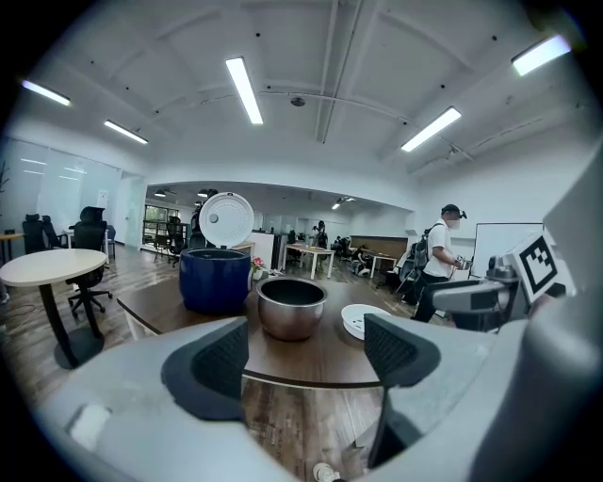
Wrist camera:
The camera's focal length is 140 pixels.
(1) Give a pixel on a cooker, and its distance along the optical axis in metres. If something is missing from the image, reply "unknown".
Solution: <216, 279>, 0.40 m
